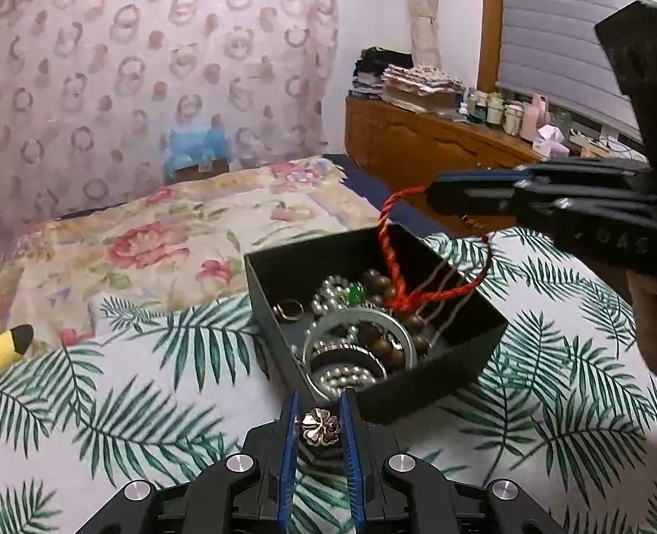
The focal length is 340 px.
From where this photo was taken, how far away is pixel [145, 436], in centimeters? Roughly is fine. 17 centimeters
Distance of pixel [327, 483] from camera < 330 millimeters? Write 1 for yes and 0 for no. 1
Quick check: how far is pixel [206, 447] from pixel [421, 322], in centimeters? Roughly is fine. 16 centimeters
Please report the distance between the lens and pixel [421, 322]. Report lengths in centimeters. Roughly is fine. 21 centimeters
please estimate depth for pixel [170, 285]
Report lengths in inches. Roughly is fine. 29 inches
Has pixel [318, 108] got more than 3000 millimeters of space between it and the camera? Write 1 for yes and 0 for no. 0
